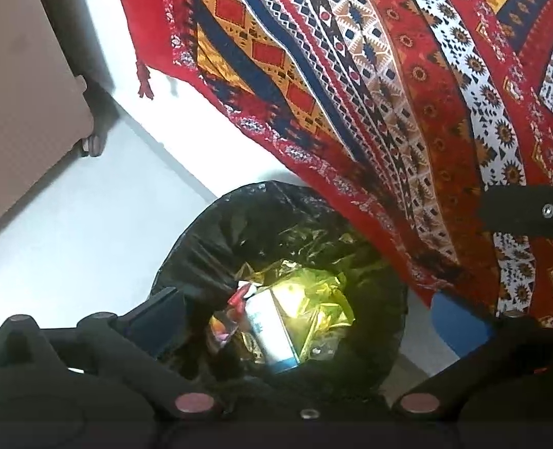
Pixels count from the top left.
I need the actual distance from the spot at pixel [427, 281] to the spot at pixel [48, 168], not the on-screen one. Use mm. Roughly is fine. Taking depth into account, the spot at pixel [427, 281] and the spot at pixel [48, 168] are 812 mm apart.
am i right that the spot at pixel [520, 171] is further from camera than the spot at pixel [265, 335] No
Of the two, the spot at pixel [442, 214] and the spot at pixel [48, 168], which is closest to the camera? Comparing how far the spot at pixel [442, 214] and the spot at pixel [48, 168] are from the camera, the nearer is the spot at pixel [442, 214].
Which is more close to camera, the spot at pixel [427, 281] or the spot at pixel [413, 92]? Comparing the spot at pixel [427, 281] and the spot at pixel [413, 92], the smaller distance from the camera belongs to the spot at pixel [413, 92].
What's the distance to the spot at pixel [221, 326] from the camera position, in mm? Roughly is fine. In camera coordinates, the spot at pixel [221, 326] has a depth of 522 mm.
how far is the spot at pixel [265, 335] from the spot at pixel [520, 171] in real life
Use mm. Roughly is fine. The direct distance between the spot at pixel [520, 171] and the spot at pixel [265, 335] works out to 420 mm.
